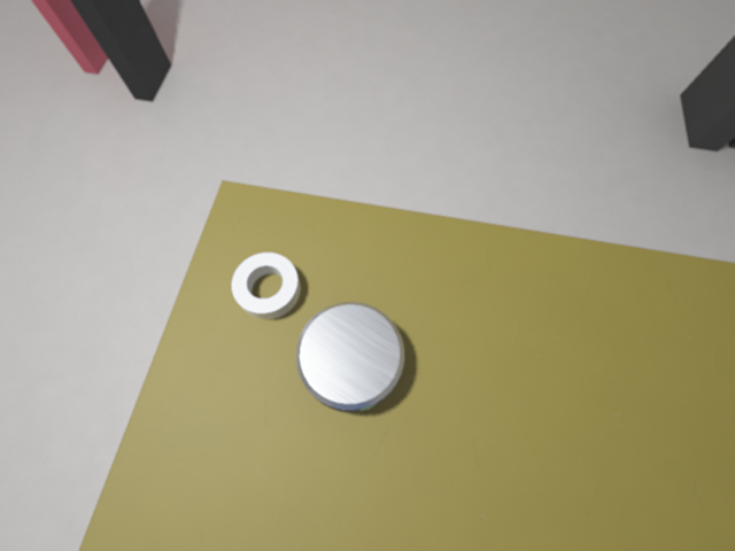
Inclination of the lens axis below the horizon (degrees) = 67
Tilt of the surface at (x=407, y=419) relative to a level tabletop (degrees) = 0
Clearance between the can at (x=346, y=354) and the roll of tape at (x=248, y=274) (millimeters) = 29
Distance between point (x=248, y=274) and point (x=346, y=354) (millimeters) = 115
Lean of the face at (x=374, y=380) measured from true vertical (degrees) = 90
